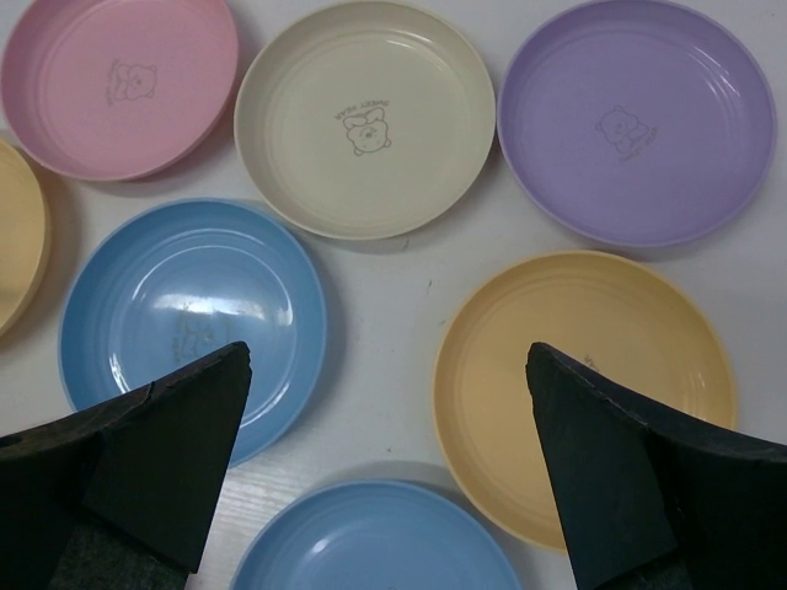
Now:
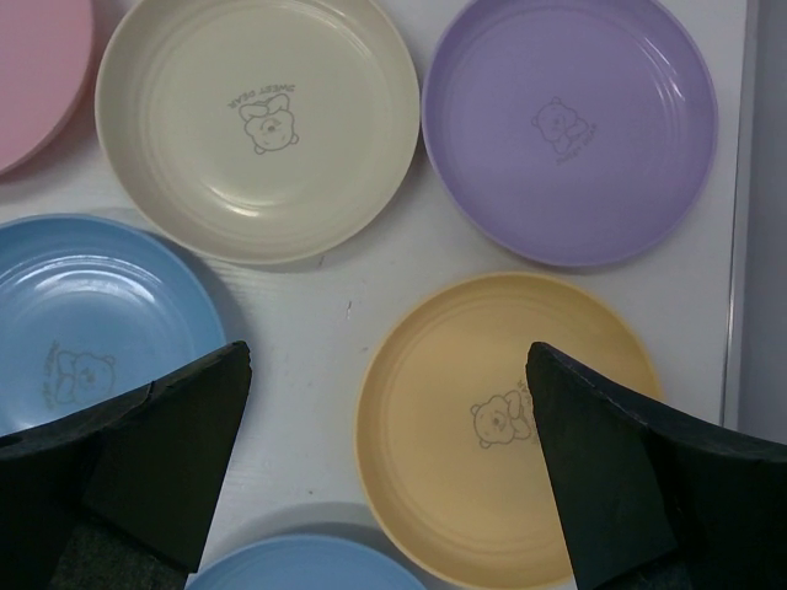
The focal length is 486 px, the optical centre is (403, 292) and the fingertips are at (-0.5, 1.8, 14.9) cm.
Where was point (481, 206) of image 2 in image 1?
[550, 197]
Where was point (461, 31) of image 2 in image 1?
[532, 51]
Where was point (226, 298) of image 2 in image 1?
[327, 273]
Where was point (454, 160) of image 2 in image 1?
[526, 158]
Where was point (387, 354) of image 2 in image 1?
[460, 328]
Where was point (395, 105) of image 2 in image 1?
[473, 113]
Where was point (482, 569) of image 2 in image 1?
[551, 532]
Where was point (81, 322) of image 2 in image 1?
[209, 288]
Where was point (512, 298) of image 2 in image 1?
[578, 276]
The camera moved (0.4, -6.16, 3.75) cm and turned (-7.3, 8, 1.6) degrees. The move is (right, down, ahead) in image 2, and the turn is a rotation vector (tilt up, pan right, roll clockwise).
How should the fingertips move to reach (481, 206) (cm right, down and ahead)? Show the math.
Match in image 1: (550, 197)
Lens distortion: small
With the camera's turn undone = (550, 197) rotated by (7.3, -8, -1.6) degrees = (479, 132)
Shift in y = 132 − 206 = -74 px
Pixels from centre = 132 − 292 = -160 px
Depth = (focal length × move down − pixels from centre × move ahead) ÷ shift = (486 × (-6.16) − (-160) × 3.75) ÷ (-74) = (-2993.76 − (-600)) ÷ (-74) = -2393.76 ÷ (-74) = 32.3 cm
Right of the camera = (x − centre x) × depth ÷ focal length = (481 − 403) × 32.3 ÷ 486 = 5.2 cm
Down from the camera = (y − centre y) × depth ÷ focal length = (206 − 292) × 32.3 ÷ 486 = -5.7 cm
From the fingertips = (right, down, depth) − fingertips = (5.2, -5.7, 32.3) − (-0.5, 1.8, 14.9) = (5.7, -7.5, 17.4) cm
Between the fingers? no
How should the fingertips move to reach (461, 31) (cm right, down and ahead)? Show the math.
Match in image 1: (532, 51)
Lens distortion: small
With the camera's turn undone = (532, 51) rotated by (7.3, -8, -1.6) degrees = (460, -27)
Shift in y = -27 − 31 = -58 px
Pixels from centre = -27 − 292 = -319 px
Depth = (focal length × move down − pixels from centre × move ahead) ÷ shift = (486 × (-6.16) − (-319) × 3.75) ÷ (-58) = (-2993.76 − (-1196.25)) ÷ (-58) = -1797.51 ÷ (-58) = 31.0 cm
Right of the camera ≈ 3.8 cm
Down from the camera ≈ -16.9 cm
From the fingertips = (right, down, depth) − fingertips = (3.8, -16.9, 31.0) − (-0.5, 1.8, 14.9) = (4.3, -18.7, 16.1) cm
Between the fingers? no
